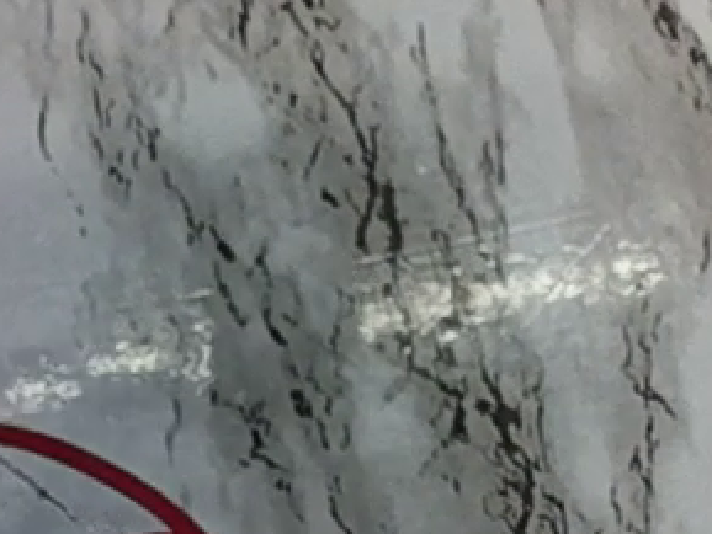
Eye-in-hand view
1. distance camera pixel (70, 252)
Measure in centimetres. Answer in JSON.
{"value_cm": 9.4}
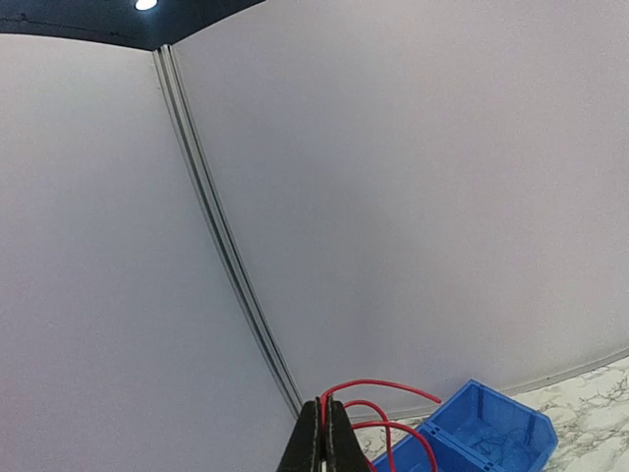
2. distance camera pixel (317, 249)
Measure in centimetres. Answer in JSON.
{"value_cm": 62.7}
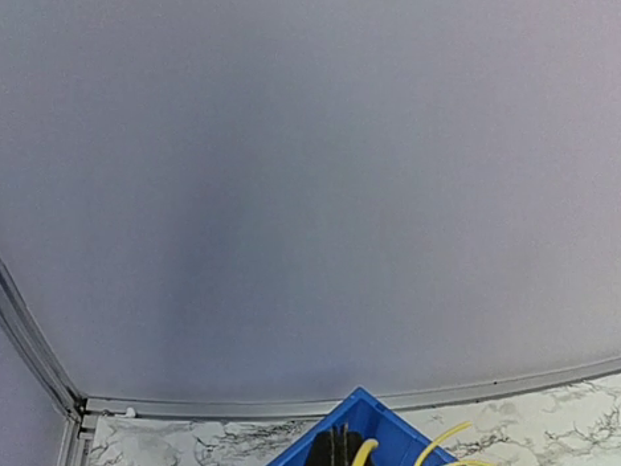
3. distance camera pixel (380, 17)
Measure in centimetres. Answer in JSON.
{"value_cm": 28.6}
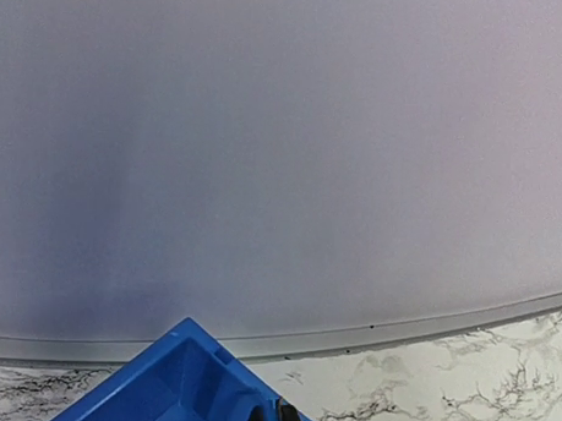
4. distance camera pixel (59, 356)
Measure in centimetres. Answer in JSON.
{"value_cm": 32.0}
